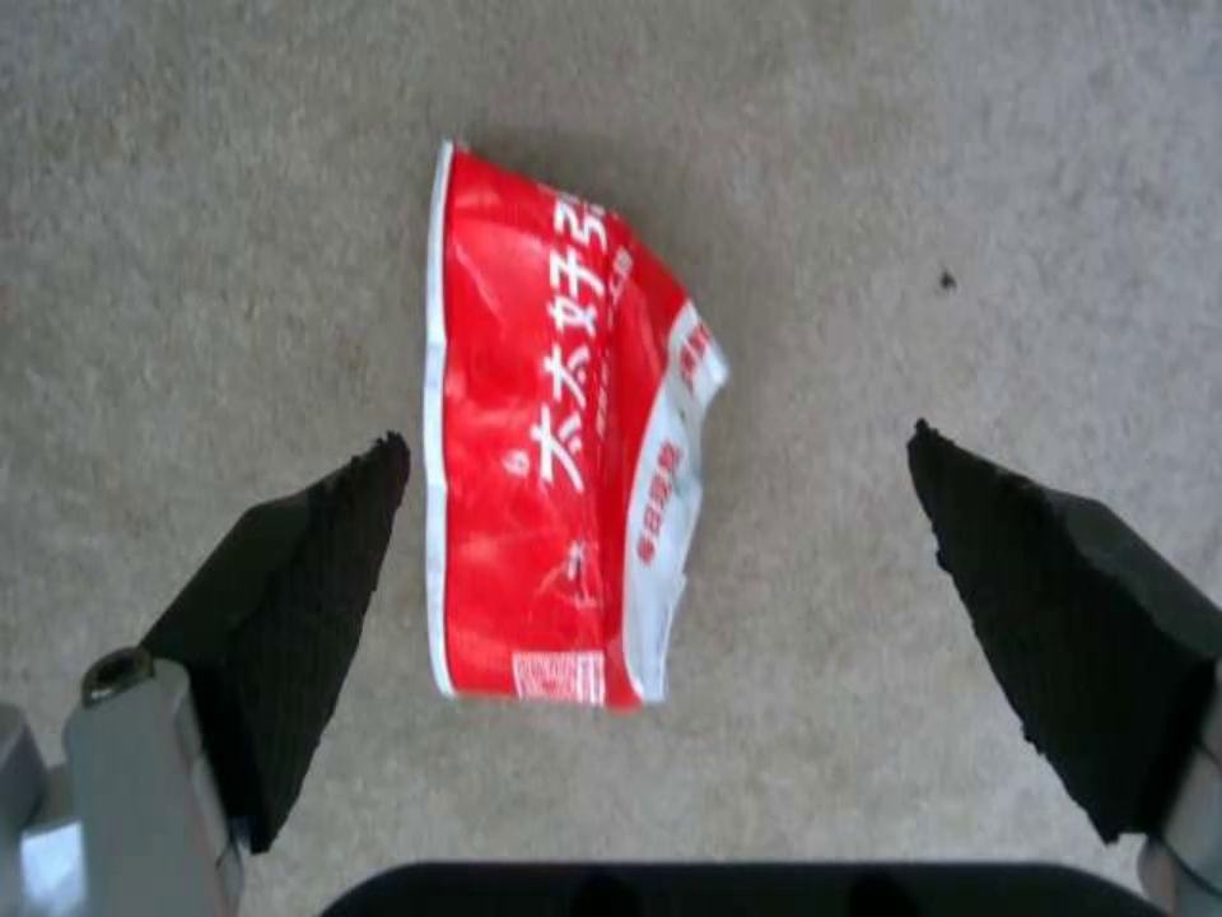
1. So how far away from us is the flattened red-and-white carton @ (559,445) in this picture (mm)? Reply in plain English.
The flattened red-and-white carton @ (559,445) is at a depth of 225 mm.
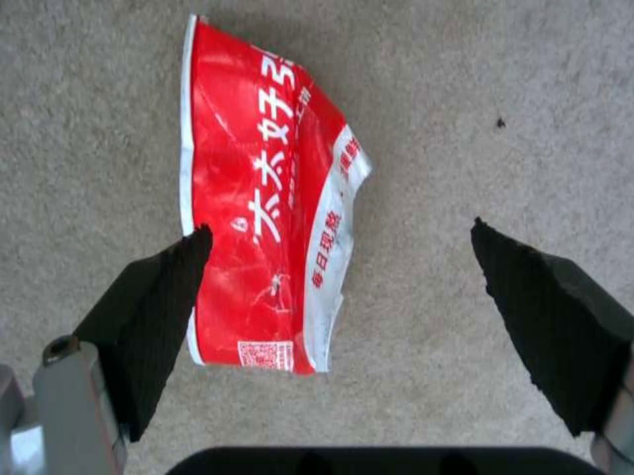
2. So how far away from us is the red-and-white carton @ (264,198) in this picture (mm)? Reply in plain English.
The red-and-white carton @ (264,198) is at a depth of 186 mm.
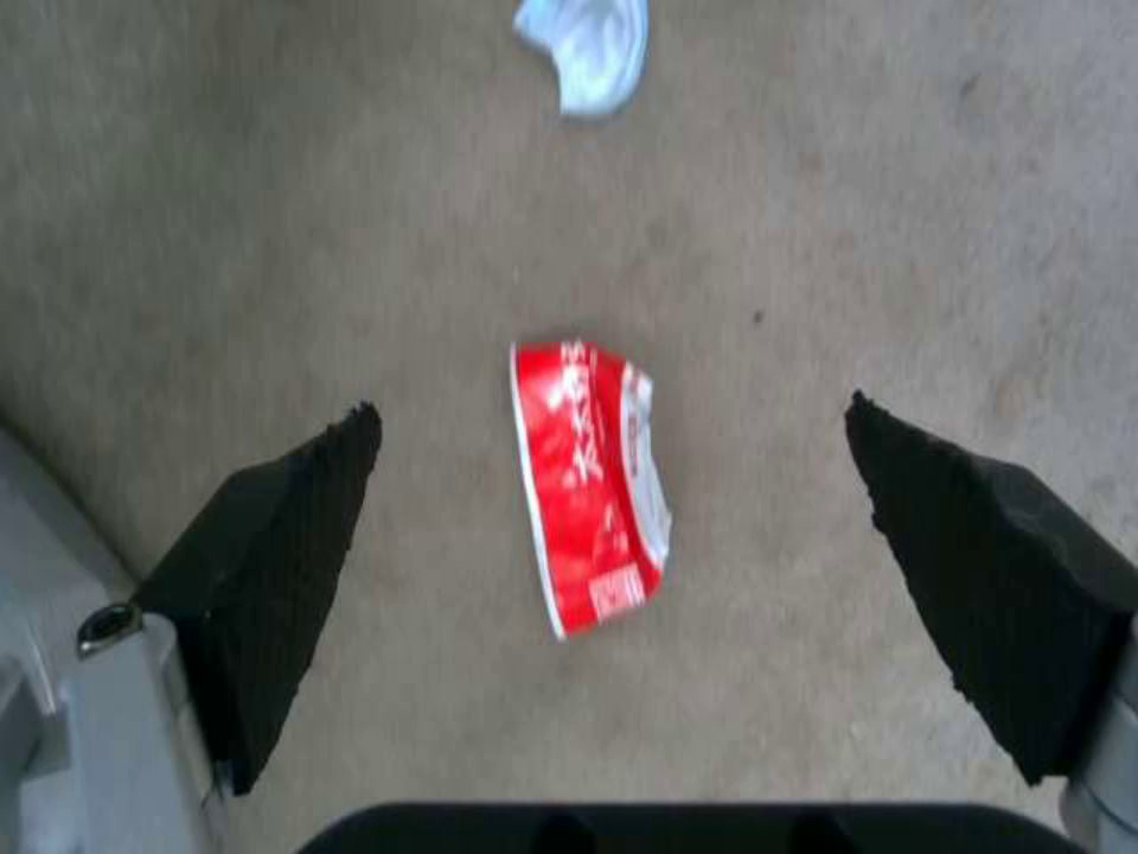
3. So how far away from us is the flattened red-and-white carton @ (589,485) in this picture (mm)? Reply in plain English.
The flattened red-and-white carton @ (589,485) is at a depth of 429 mm.
